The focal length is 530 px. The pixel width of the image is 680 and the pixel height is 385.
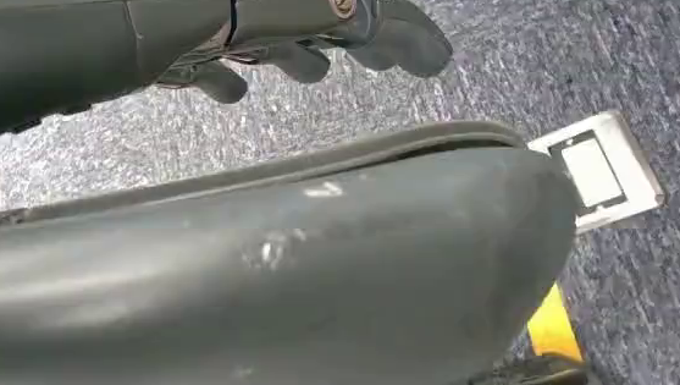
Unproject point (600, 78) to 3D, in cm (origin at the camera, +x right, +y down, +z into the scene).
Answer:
(31.8, -14.0, 66.8)

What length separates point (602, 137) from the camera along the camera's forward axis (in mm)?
646

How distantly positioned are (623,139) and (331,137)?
1.247 ft

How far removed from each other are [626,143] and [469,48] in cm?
24.1

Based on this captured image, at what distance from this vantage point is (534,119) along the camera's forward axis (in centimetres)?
68.5

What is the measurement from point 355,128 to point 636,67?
1.187ft

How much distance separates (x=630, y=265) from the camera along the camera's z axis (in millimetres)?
600

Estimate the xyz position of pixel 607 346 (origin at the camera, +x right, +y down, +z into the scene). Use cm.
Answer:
(28.8, 16.7, 58.8)

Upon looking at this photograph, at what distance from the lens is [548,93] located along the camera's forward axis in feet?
2.26

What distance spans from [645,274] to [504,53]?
12.86 inches

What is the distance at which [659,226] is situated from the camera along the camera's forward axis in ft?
1.97

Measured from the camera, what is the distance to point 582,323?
602mm

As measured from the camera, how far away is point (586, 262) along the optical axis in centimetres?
61.6

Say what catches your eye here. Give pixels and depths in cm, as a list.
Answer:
- small metal floor plate (592, 169): 63.9 cm

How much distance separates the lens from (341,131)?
793mm
